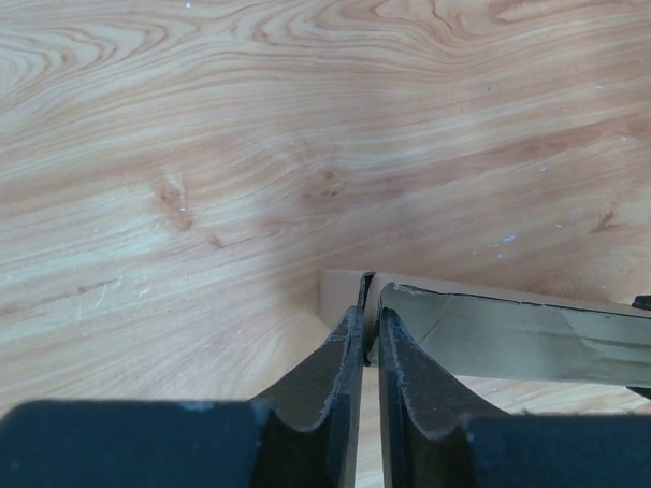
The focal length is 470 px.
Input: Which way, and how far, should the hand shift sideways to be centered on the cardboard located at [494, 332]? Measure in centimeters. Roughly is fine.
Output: 4 centimeters to the right
